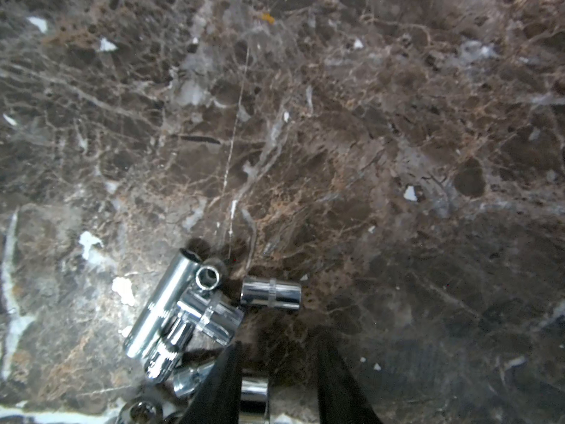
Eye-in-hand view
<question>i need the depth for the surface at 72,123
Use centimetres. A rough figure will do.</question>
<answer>10 cm</answer>
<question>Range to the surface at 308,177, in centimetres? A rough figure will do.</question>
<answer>11 cm</answer>
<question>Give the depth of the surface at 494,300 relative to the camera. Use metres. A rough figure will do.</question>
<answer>0.12 m</answer>
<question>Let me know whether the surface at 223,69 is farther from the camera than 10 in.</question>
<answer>no</answer>
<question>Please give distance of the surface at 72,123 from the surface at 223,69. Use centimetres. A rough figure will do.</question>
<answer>7 cm</answer>
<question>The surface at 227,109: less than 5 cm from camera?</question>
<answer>no</answer>
